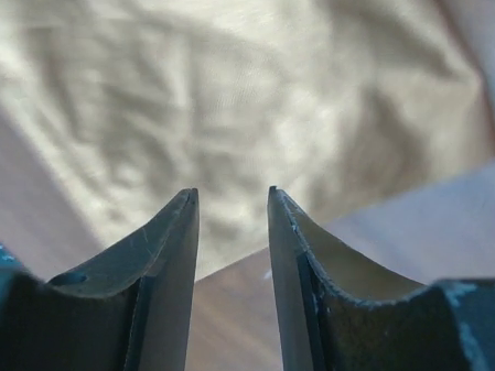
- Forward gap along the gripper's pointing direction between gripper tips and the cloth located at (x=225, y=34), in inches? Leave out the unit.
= 3.8
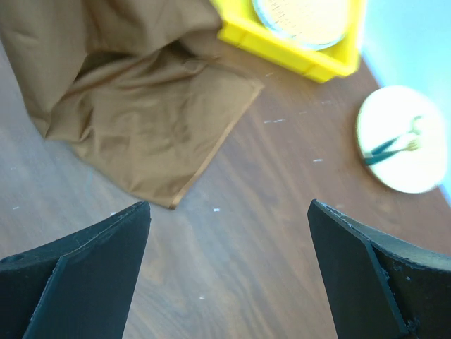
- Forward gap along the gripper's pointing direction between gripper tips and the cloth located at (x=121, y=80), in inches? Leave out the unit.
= 10.7
